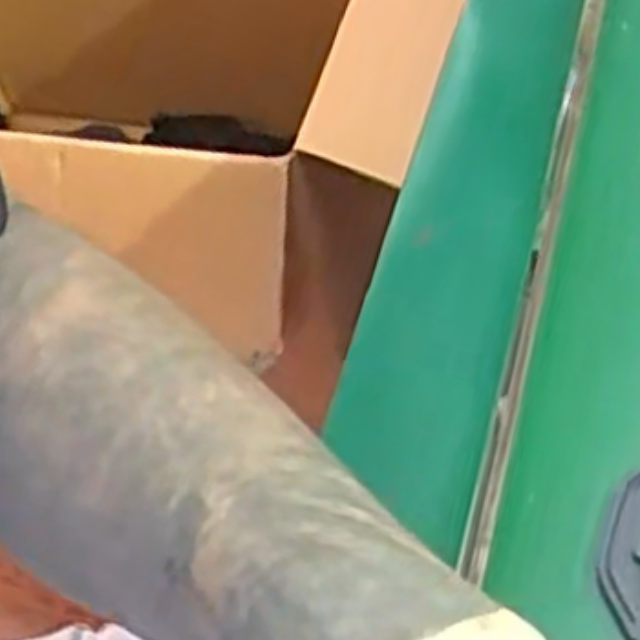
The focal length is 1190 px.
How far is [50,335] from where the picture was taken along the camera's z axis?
31.4 centimetres

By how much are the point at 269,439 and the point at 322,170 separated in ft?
1.072

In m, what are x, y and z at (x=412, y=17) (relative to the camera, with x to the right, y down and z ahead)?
(0.079, -0.260, 1.003)

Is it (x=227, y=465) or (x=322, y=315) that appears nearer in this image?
(x=227, y=465)

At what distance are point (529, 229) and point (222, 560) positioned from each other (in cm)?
19.0

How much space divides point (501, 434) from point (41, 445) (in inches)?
5.79

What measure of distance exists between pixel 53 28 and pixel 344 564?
0.968 m

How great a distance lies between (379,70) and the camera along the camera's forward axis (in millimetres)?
1055

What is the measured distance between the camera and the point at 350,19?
1023 mm

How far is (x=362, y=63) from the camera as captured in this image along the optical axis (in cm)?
105.9

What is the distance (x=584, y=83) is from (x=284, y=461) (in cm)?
24.5

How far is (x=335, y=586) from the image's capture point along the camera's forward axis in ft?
0.824

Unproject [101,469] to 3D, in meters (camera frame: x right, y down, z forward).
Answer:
(-0.052, 0.036, 0.295)

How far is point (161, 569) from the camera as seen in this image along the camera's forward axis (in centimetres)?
28.2

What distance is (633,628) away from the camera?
0.312 m

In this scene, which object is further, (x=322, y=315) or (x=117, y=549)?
(x=322, y=315)

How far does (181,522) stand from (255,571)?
1.03 inches

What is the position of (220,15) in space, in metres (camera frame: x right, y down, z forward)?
(-0.090, -0.277, 1.077)

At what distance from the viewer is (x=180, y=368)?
30.6cm

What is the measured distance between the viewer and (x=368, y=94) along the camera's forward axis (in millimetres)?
1077
